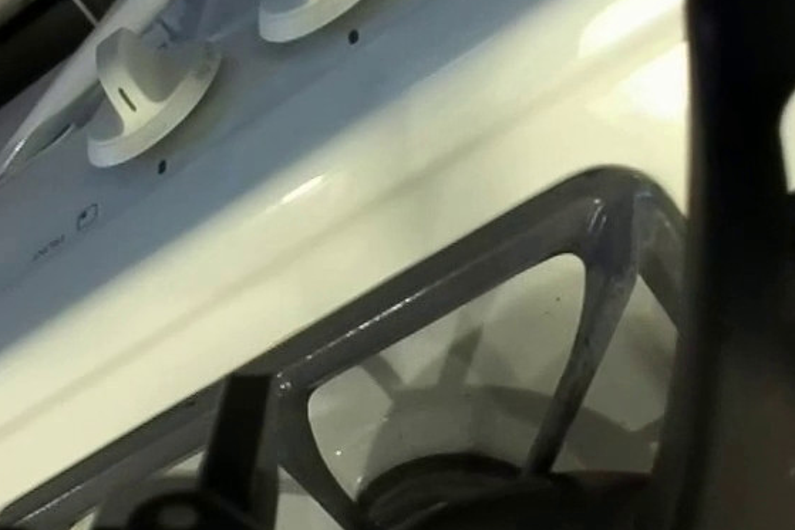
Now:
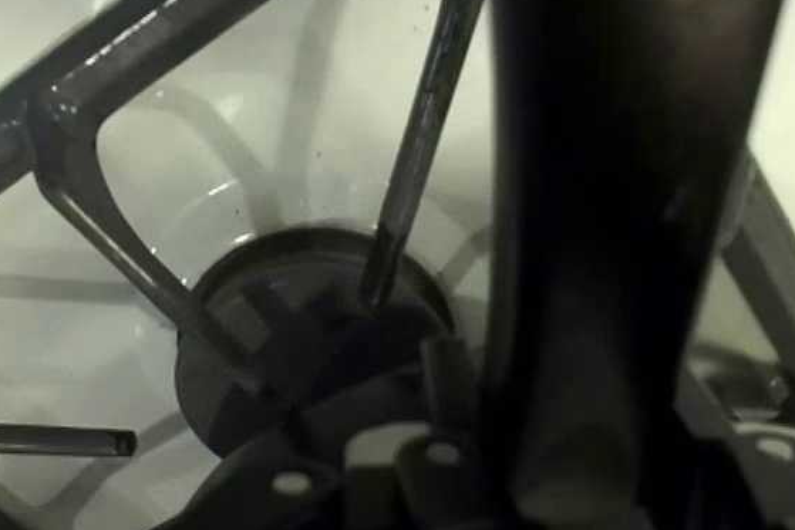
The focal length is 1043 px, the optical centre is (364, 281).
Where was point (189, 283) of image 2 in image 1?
[354, 492]
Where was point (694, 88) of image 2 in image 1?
moved
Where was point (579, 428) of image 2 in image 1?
moved
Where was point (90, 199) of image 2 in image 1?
[304, 457]
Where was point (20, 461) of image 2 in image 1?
out of view
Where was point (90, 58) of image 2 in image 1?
[309, 354]
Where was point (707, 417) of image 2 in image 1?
on the gripper
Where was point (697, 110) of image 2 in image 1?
moved
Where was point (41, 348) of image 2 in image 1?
hidden
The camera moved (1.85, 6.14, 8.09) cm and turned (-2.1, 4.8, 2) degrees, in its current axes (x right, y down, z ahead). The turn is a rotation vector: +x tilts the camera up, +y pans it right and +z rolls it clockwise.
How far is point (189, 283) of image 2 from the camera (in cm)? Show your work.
Same point in image 1: (354, 492)
Lens distortion: small
With the camera's turn undone = (354, 492) rotated by (2.1, -4.8, -2) degrees = (273, 455)
Disparity in y = 455 − 283 = 172 px
Pixels from centre = 455 − 281 = 174 px
Depth = (focal length × move down − pixels from centre × move ahead) / disparity = (1043 × 6.14 − 174 × 8.09) / 172 = (6404.02 − 1407.66) / 172 = 4996.36 / 172 = 29.0 cm
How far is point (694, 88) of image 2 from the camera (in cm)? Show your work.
Same point in image 1: it moved, so can't triangulate
Depth by eye ≈ 9.2 cm
